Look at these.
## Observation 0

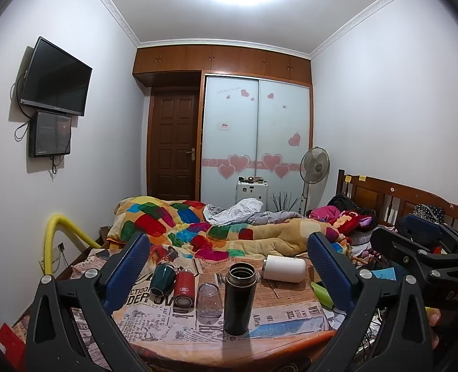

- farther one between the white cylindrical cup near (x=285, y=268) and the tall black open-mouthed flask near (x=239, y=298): The white cylindrical cup.
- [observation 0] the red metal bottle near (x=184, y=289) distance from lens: 449 mm.
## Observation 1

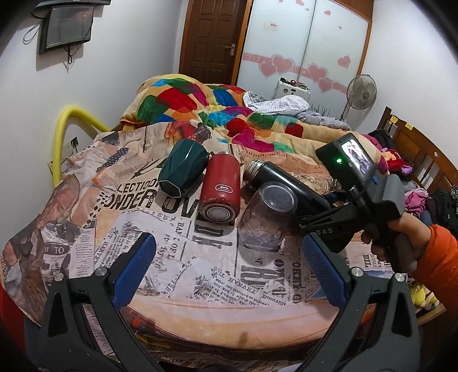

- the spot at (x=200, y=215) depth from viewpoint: 274 mm.
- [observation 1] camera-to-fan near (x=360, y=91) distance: 1211 mm.
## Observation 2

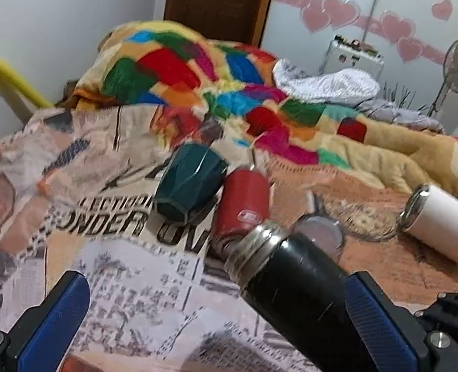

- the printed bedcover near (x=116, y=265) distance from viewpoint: 305 mm.
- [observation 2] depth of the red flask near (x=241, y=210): 321 mm.
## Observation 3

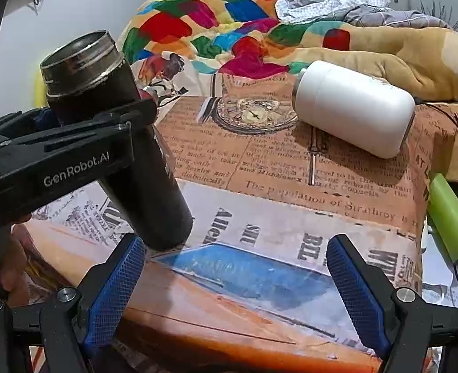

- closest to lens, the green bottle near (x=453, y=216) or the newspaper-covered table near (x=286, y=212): The newspaper-covered table.
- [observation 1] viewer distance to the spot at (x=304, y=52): 1484 mm.
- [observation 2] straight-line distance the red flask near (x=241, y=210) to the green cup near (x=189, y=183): 69 mm.
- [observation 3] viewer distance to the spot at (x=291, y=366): 191 mm.
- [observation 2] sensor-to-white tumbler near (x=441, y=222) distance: 359 mm.
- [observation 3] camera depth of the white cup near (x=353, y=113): 266 mm.
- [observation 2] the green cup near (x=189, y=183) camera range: 344 mm.
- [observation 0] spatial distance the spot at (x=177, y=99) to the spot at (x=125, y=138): 1108 mm.
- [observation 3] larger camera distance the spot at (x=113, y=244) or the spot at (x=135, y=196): The spot at (x=113, y=244).
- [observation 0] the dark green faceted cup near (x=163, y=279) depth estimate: 481 mm.
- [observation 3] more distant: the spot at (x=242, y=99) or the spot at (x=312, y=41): The spot at (x=312, y=41).
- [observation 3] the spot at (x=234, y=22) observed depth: 876 mm.
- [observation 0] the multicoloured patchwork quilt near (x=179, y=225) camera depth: 1148 mm.
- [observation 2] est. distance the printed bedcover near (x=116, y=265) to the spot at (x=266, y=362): 183 mm.
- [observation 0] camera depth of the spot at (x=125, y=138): 2227 mm.
